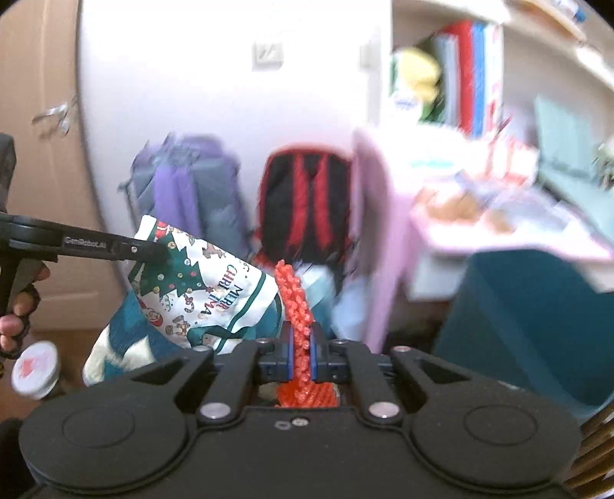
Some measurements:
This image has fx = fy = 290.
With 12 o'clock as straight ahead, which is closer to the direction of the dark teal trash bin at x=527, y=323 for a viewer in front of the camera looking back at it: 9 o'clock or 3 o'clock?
9 o'clock
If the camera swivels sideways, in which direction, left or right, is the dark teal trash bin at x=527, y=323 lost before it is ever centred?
left
